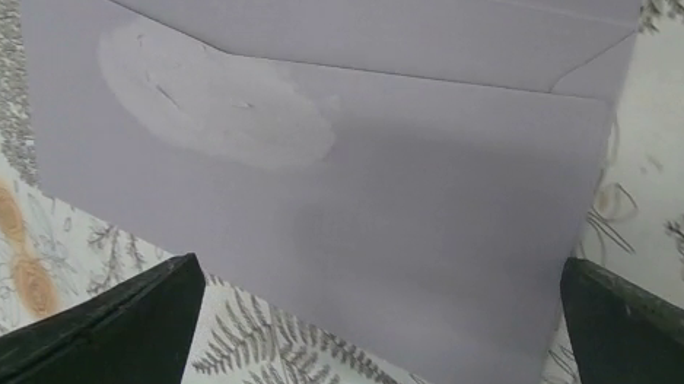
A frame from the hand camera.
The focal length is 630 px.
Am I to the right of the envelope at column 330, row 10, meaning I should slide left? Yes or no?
Yes.
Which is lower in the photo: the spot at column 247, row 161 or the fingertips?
The fingertips.
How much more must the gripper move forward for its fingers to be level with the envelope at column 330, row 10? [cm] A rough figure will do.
Approximately 6 centimetres.
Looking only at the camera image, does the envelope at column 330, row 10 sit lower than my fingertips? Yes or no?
No.
